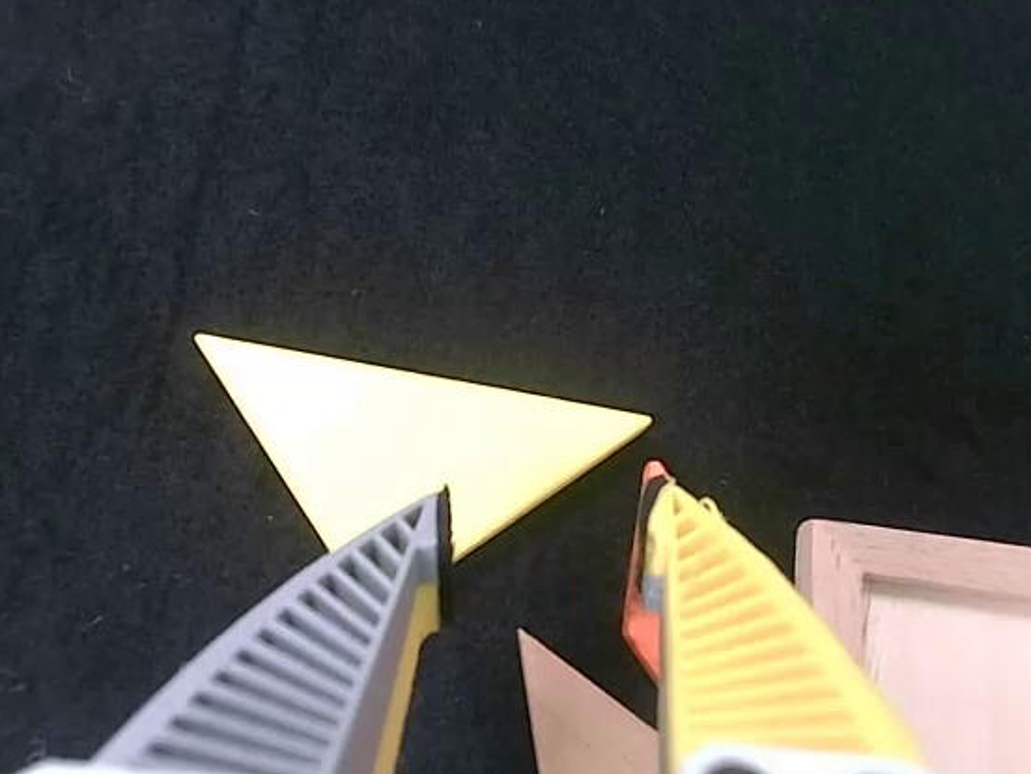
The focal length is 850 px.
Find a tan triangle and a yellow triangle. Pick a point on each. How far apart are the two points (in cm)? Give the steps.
Tan triangle: at (589, 754), depth ~ 16.2 cm
Yellow triangle: at (406, 430), depth ~ 17.9 cm
Difference across the image ~ 7.0 cm
Depth difference = 17.9 - 16.2 = 1.7 cm
Straight-line distance = sqrt(difference across the image**2 + depth difference**2) = sqrt(7.0**2 + 1.7**2) = 7.2 cm
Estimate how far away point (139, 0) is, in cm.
21.3
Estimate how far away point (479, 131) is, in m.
0.206
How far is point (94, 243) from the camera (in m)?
0.192
